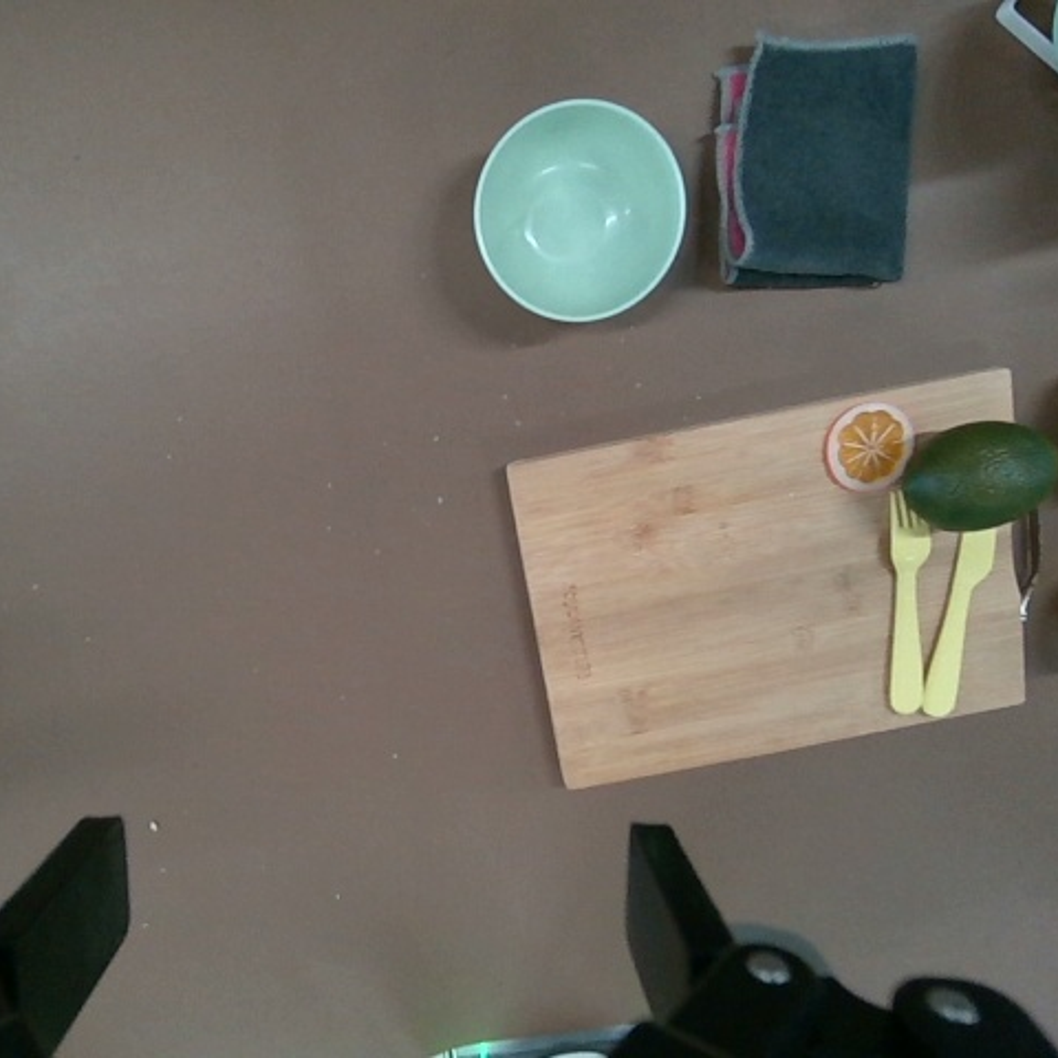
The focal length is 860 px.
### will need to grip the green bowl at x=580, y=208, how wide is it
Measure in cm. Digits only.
12

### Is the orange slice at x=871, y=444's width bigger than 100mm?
no

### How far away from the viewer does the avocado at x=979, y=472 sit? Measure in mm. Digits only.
496

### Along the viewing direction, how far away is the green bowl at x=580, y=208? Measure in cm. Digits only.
51

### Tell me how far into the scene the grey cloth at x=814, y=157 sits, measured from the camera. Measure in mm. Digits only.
506

